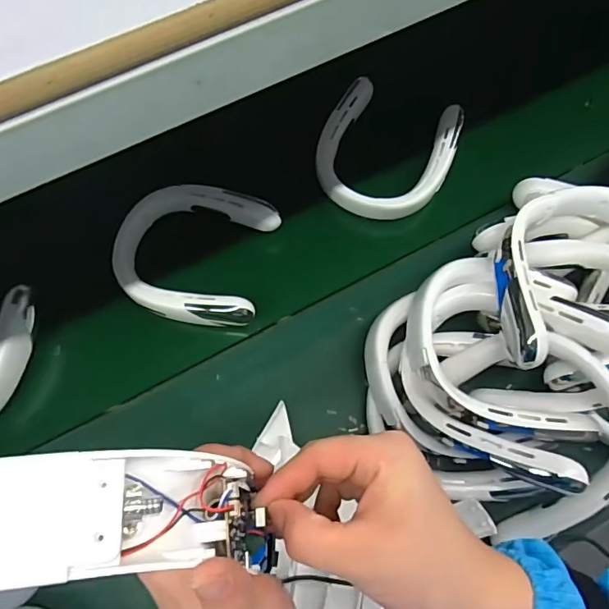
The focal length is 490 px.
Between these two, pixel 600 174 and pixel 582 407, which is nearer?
pixel 582 407

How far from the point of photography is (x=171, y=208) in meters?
0.677

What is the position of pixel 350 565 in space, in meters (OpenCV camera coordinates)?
(0.020, 0.114, 0.213)

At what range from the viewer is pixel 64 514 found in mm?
170

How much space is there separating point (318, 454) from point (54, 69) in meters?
0.206

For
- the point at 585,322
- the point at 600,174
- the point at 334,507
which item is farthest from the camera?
the point at 600,174

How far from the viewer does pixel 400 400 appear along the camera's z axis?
0.542 m

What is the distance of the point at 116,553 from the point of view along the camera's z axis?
16.6 cm

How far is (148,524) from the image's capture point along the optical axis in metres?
0.189

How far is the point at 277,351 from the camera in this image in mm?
635

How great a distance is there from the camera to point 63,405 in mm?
747

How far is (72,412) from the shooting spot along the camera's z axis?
758 mm

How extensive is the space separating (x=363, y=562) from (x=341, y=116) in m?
0.633

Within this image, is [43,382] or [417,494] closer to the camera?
[417,494]

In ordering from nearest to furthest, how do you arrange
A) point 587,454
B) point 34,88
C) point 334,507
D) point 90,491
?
point 90,491, point 34,88, point 334,507, point 587,454

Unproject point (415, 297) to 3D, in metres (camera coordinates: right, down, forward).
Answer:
(0.124, -0.008, 0.543)

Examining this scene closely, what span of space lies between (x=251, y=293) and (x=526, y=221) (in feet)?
1.338

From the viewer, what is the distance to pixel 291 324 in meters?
0.645

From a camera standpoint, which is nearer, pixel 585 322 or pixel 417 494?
pixel 417 494

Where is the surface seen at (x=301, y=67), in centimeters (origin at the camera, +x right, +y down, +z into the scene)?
(-0.2, -13.3, 27.4)

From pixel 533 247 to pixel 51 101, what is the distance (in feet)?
1.732

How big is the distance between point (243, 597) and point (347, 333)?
0.466 metres

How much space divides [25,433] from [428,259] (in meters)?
0.624
